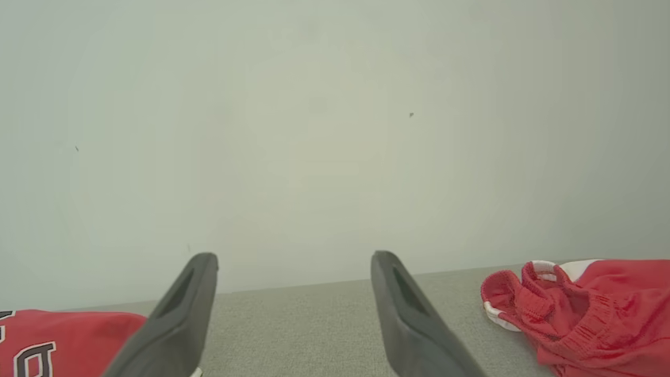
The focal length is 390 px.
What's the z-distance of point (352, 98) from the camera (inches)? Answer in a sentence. The z-distance from the camera to point (352, 98) is 23.6 inches.
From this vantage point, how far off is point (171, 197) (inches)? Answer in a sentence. Measured from the camera, point (171, 197) is 25.0 inches away.
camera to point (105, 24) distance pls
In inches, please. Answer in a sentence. Point (105, 24) lies at roughly 23.8 inches from the camera.
